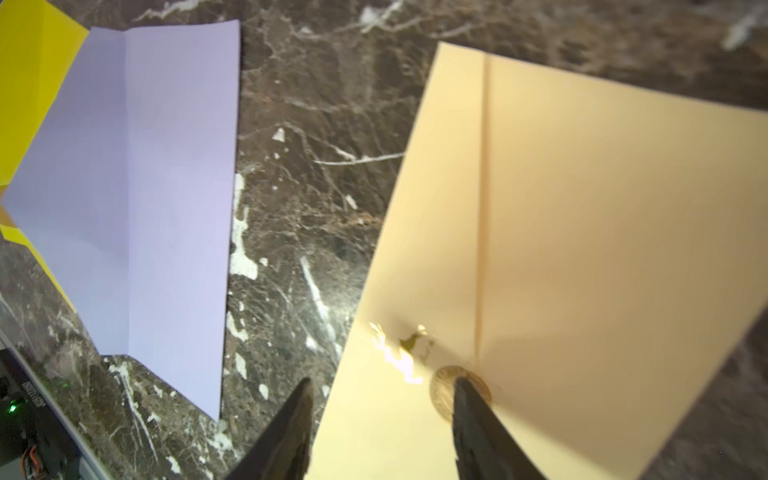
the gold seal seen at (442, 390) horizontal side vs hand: right
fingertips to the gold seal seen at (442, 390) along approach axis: 1.1 cm
